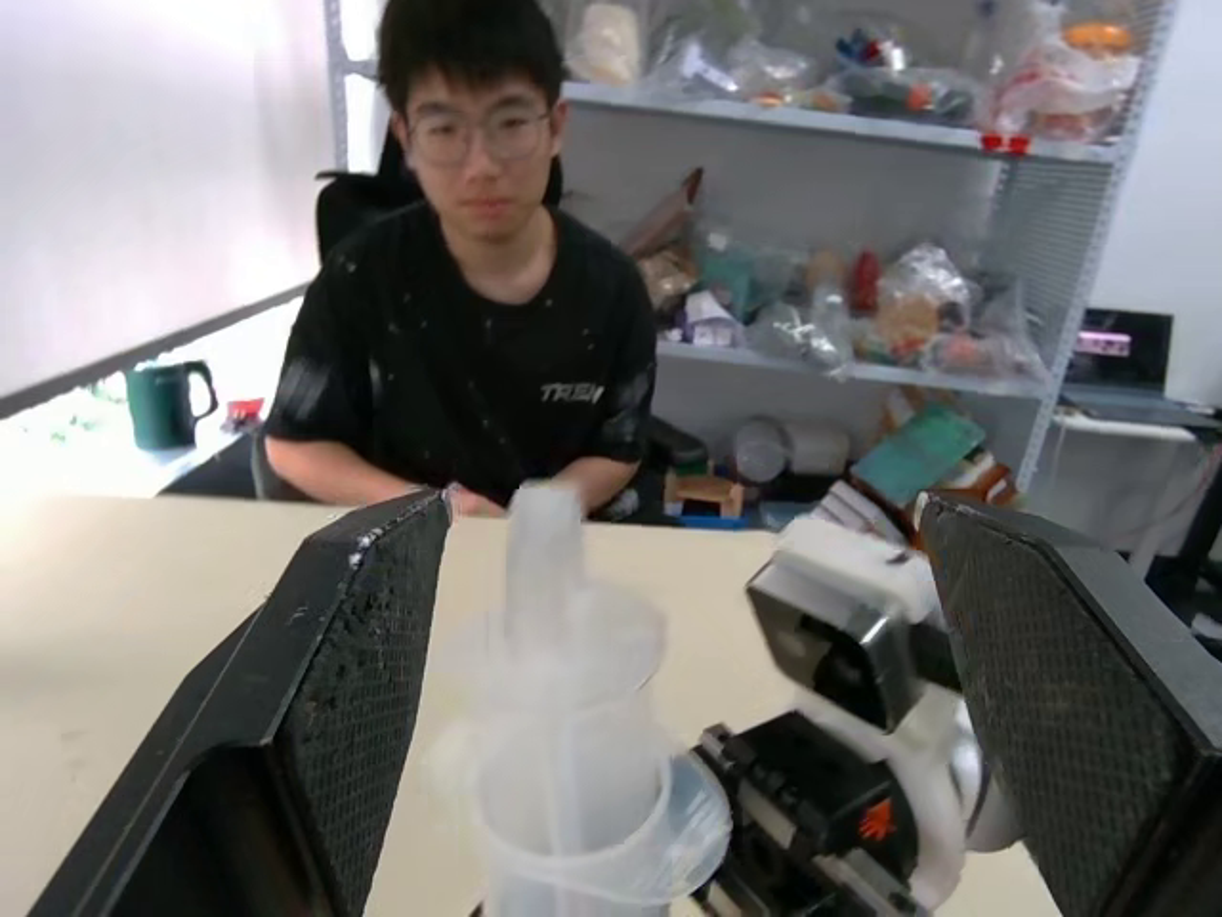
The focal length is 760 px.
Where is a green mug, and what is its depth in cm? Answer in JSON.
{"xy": [159, 390], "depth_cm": 138.0}
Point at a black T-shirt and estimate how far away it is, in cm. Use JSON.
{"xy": [447, 386], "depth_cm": 90.2}
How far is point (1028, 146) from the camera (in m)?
1.412
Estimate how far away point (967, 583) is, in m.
0.093
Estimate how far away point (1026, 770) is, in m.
0.078
